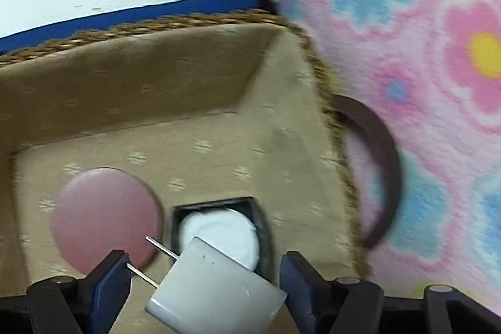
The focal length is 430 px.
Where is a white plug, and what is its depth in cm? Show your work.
Pixel: (212, 300)
Edges: (177, 332), (226, 255)
Apparent size = sqrt((226 - 177)^2 + (332 - 255)^2) = 91 px
Actual size: about 3.3 cm
Depth = focal length * actual size / apparent size = 430 * 3.3 / 91 = 15.6 cm
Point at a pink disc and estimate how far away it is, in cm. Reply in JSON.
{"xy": [105, 210], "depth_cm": 27.9}
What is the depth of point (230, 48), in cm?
23.4
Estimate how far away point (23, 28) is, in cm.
25.3
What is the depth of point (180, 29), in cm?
21.8
